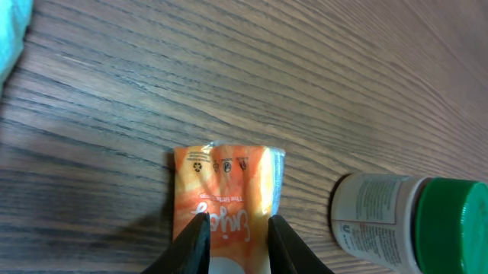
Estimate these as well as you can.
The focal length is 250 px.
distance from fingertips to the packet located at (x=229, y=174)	0.02 m
